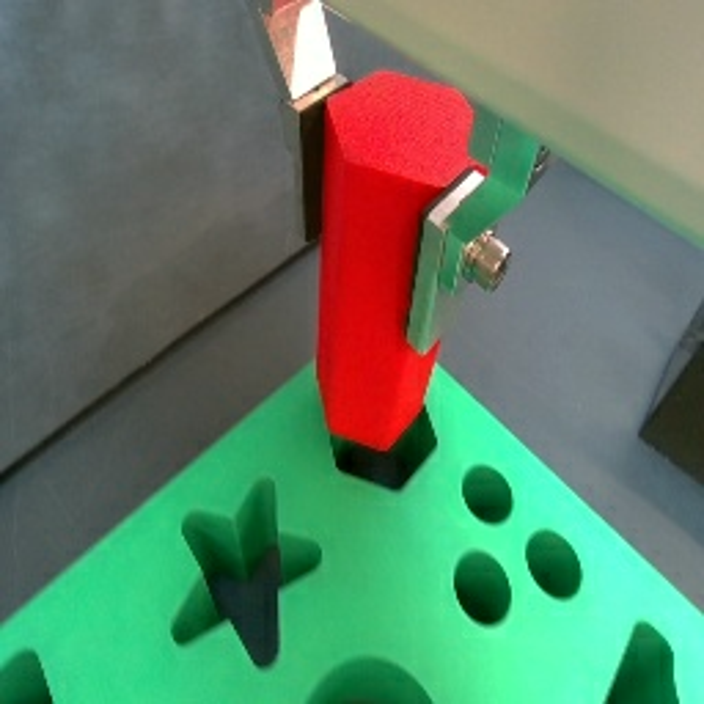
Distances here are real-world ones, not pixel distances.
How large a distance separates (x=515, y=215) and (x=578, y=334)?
0.383 feet

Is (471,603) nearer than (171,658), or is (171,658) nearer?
(171,658)

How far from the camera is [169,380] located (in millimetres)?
269

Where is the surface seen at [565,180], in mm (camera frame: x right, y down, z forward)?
(223, -132, 431)

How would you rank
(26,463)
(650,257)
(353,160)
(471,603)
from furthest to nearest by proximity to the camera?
(650,257) → (26,463) → (471,603) → (353,160)

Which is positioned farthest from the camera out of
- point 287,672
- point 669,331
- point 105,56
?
point 669,331

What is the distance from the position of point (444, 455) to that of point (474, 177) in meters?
0.106

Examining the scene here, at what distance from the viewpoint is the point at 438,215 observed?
10.7 centimetres

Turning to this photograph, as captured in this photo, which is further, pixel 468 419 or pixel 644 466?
pixel 644 466

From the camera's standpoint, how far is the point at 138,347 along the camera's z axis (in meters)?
0.265

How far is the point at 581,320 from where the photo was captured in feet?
1.048

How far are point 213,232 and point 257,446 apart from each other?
0.150 meters

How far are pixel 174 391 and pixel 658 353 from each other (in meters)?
0.332

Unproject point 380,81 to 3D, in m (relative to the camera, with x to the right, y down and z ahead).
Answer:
(0.012, -0.068, 0.142)

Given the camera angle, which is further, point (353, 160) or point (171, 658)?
point (171, 658)

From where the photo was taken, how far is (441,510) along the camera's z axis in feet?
0.583

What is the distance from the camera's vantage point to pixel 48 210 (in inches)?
9.44

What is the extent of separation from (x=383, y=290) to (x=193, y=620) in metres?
0.118

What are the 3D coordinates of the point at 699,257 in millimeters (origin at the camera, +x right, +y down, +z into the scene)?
(309, -64, 371)

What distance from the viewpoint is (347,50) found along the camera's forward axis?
1.252 feet

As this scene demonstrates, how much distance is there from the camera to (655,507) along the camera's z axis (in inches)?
9.42

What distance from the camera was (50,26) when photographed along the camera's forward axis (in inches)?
9.52

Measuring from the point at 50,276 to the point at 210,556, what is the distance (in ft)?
0.499
